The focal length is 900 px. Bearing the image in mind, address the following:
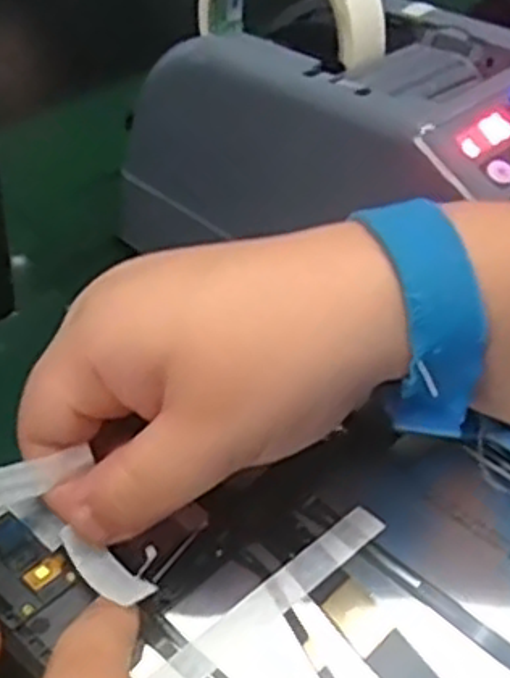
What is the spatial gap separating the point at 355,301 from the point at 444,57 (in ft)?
0.685

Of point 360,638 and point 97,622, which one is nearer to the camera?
point 97,622

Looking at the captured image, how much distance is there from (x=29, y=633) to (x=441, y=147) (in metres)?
0.207

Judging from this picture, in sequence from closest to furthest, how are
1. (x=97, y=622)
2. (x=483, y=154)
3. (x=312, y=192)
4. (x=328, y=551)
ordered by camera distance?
(x=97, y=622) → (x=328, y=551) → (x=483, y=154) → (x=312, y=192)

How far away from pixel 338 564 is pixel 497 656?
0.154ft

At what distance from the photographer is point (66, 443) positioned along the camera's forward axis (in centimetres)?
23.2

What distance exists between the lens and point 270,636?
229mm

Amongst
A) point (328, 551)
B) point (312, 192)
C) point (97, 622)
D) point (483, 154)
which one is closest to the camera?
point (97, 622)

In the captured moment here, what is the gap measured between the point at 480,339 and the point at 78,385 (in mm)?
99

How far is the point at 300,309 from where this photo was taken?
0.212m

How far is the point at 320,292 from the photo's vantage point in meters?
0.214

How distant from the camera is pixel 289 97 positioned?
347 millimetres

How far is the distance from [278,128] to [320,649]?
207mm

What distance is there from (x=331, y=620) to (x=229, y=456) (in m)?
0.057

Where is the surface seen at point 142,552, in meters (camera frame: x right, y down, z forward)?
(-0.030, 0.057, 0.237)

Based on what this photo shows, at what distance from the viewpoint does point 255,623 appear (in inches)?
9.13

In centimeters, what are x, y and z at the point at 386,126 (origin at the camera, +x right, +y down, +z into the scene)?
(4.6, -7.4, 32.2)

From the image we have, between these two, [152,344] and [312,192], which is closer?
[152,344]

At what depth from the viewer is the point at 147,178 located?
426 mm

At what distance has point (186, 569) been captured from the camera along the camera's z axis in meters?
0.240

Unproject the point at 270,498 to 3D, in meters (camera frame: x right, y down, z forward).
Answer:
(0.004, 0.047, 0.264)

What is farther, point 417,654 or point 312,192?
point 312,192

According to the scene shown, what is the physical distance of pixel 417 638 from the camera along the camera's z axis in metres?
0.232
